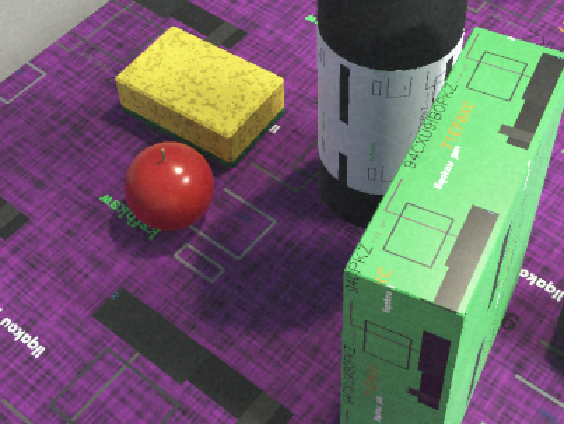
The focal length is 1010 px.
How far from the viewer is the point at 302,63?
0.795 meters

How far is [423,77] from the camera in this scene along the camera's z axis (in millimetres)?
580

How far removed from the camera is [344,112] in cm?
61.4

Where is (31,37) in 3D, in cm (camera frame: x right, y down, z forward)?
(-30.6, -21.3, 122.0)

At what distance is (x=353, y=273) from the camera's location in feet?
1.413

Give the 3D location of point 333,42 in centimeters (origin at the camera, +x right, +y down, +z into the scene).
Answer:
(3.0, -9.7, 57.7)

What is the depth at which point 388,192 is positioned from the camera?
45.5 centimetres

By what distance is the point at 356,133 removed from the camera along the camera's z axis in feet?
2.044

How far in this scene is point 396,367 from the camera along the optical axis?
474 millimetres

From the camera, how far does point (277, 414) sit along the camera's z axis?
0.618m

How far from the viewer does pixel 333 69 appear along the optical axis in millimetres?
594
